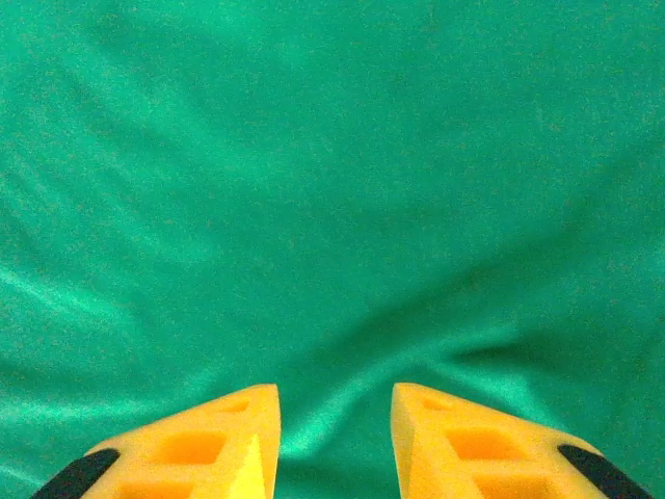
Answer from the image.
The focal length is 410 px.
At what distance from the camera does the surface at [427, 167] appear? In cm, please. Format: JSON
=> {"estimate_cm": 12.3}
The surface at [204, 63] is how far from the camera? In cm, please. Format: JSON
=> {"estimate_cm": 14.0}
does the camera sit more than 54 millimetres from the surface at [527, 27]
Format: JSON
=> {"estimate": true}
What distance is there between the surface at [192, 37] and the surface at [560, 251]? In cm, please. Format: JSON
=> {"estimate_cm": 13.7}
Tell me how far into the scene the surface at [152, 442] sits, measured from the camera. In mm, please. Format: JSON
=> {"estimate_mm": 65}
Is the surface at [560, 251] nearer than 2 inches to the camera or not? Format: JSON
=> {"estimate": false}
